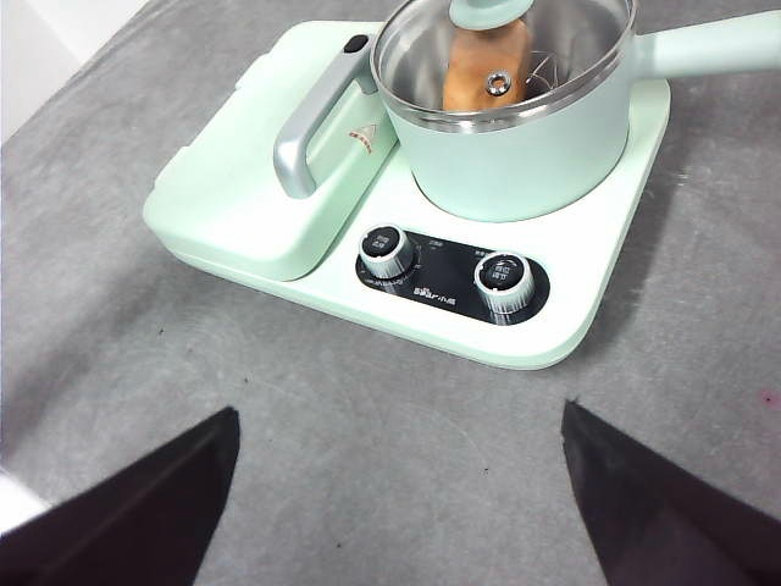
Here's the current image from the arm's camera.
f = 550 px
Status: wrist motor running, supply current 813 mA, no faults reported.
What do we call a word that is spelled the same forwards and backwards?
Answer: It is called a palindrome.
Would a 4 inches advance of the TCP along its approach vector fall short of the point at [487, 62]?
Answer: yes
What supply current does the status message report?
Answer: 813 mA
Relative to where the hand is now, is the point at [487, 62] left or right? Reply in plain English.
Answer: That's right.
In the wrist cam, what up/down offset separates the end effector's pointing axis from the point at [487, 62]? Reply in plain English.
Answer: A correction of 3.1 inches up.
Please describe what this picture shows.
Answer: A pale green cooking appliance with two control knobs, a lidded section and a pot holding an orange-brown object sits on a grey surface.
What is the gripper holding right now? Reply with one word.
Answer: Nothing
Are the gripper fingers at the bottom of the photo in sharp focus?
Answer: No, the dark fingers at the bottom look blurry.
